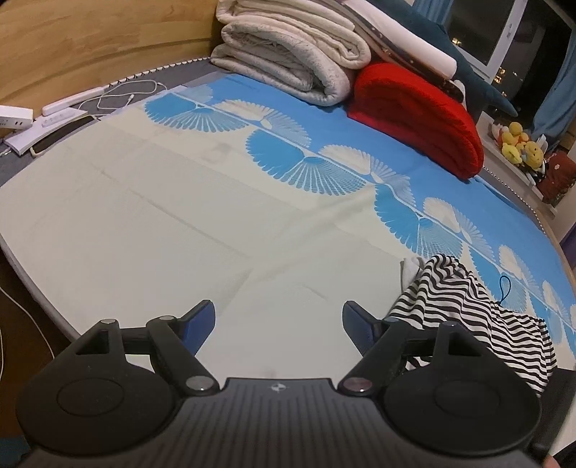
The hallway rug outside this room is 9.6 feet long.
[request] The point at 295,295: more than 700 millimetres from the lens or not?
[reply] No
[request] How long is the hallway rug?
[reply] 9.6 feet
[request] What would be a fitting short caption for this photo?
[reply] Robot gripper over a bed
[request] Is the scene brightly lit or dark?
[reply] Brightly lit
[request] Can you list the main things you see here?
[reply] Bed, patterned sheet, folded blankets, red cushion-like bundle, striped cloth, plush toys, black gripper
